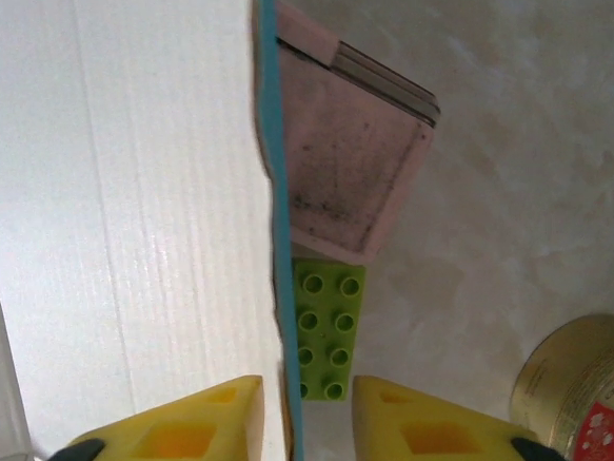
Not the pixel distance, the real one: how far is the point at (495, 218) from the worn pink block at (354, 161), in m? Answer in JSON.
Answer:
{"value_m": 0.110}
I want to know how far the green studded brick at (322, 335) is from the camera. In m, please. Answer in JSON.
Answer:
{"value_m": 0.178}
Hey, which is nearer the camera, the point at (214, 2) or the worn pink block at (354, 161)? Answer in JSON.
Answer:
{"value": "worn pink block at (354, 161)"}
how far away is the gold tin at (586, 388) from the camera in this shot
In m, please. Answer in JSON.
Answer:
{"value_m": 0.188}
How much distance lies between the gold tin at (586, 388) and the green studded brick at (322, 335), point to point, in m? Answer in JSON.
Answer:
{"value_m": 0.126}
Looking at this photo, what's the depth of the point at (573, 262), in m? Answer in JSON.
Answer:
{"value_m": 0.214}
